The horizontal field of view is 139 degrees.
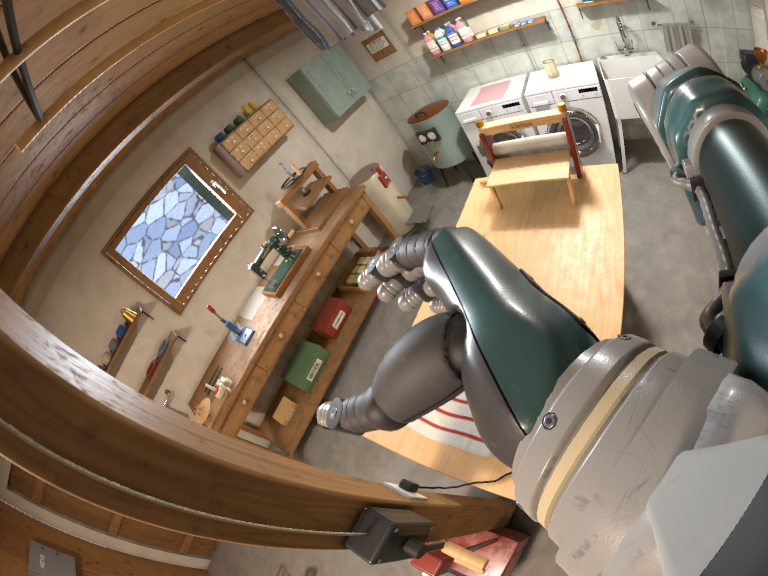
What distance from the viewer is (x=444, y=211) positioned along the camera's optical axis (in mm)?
3057

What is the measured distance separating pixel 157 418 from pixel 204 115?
2.479m

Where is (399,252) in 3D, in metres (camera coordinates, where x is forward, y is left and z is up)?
(0.174, -0.009, 0.020)

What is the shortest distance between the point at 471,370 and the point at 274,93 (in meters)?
2.996

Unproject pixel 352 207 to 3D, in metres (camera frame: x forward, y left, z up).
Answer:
(2.337, 0.239, 0.611)

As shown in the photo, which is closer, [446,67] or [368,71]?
[446,67]

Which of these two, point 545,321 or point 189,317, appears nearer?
point 545,321

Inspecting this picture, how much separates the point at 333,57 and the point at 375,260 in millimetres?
3178

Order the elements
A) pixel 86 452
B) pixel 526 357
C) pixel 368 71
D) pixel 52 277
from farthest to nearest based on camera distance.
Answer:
pixel 368 71, pixel 52 277, pixel 86 452, pixel 526 357

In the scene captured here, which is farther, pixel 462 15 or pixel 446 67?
pixel 446 67

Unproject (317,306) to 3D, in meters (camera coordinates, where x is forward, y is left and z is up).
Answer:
(2.824, 0.605, -0.168)

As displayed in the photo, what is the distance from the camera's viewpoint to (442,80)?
2643mm

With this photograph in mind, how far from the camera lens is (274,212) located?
2457mm

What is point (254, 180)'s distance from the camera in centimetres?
229.8

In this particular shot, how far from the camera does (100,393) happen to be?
0.696 feet

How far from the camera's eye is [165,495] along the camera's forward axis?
0.748 feet

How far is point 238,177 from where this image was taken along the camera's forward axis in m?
2.191

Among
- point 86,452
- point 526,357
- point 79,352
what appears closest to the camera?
point 526,357

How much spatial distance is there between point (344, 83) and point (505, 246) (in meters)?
2.437

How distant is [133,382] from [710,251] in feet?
12.993

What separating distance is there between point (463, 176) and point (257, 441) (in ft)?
11.010

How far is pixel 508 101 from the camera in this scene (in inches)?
79.29

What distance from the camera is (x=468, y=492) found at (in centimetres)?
141.5
